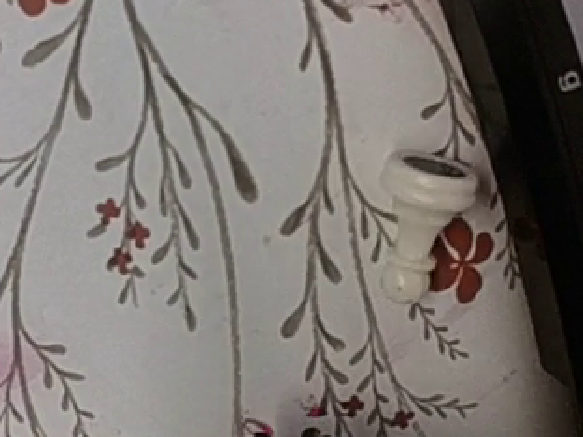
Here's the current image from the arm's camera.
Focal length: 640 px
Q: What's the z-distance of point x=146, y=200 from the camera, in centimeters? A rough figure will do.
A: 10 centimeters
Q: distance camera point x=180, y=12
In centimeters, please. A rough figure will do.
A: 10 centimeters
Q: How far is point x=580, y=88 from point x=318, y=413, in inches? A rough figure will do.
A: 3 inches
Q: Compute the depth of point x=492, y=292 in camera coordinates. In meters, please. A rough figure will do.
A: 0.11 meters
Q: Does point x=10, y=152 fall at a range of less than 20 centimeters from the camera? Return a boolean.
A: true
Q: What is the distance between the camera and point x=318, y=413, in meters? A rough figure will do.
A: 0.11 meters
